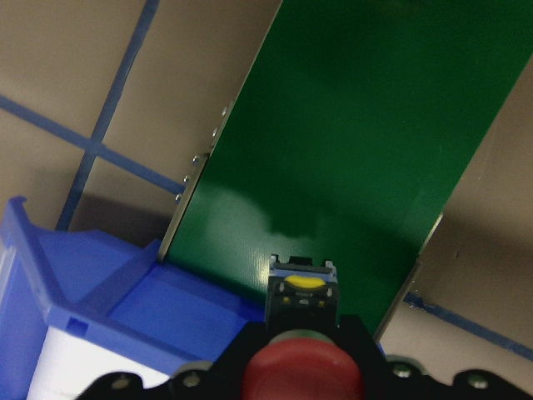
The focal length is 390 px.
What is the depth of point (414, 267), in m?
0.246
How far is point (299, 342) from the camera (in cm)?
11.6
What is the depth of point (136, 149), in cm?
31.2
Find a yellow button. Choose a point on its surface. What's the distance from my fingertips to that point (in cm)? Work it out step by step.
Where the fingertips would meet: pixel (298, 340), depth ≈ 16.0 cm
Yellow button: pixel (302, 282), depth ≈ 14.9 cm
Forward = object depth − fingertip depth = 14.9 − 16.0 = -1.1 cm
Right of the fingertips ≈ 0.1 cm
Down from the fingertips ≈ -2.6 cm
Total distance = √(forward² + right² + down²) = √((-1.1)² + 0.1² + (-2.6)²) = 2.8 cm
